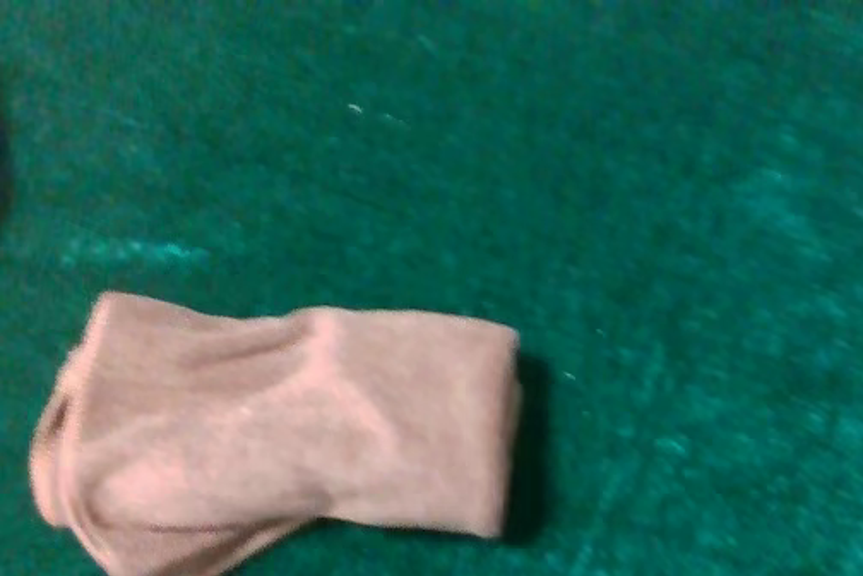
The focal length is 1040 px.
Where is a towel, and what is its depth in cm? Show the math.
Position in the image: (283, 438)
Edge pixels: (34, 439), (509, 470)
Size in pixels = √((509 − 34)² + (470 − 439)²) = 476 px
True size ≈ 17.5 cm
Depth = focal length × true size ÷ size in pixels = 1040 × 17.5 ÷ 476 = 38.2 cm
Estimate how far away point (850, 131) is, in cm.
41.9
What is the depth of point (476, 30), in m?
0.413
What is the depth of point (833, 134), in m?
0.419
